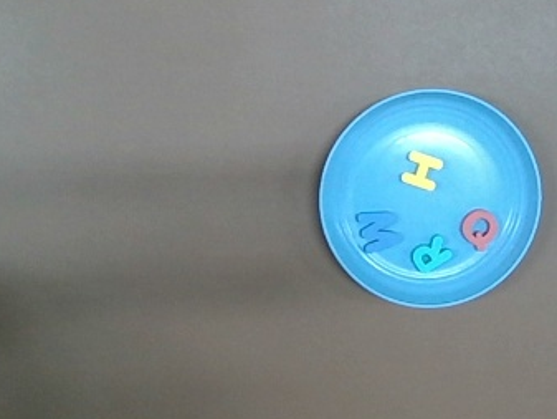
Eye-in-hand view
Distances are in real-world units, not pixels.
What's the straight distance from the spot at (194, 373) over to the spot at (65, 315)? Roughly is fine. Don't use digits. one hundred thirty-five millimetres
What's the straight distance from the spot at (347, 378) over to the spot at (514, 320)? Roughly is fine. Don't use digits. one hundred seventy-one millimetres
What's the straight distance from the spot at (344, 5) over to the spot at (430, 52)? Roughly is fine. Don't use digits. eighty-five millimetres
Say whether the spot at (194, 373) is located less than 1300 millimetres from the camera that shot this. yes
